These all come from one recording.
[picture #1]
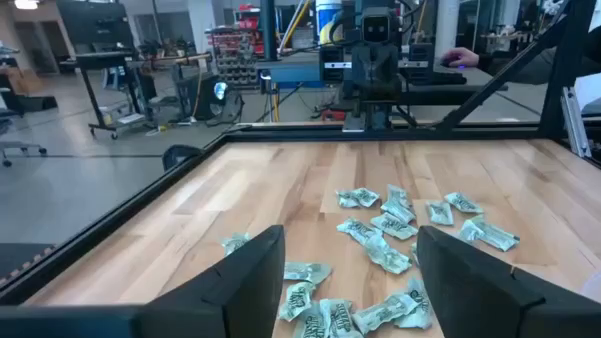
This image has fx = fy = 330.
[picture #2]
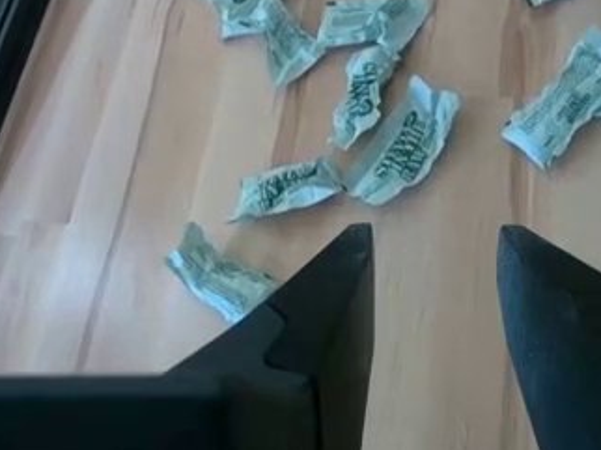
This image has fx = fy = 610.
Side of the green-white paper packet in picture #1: right.
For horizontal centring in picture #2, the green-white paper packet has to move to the left.
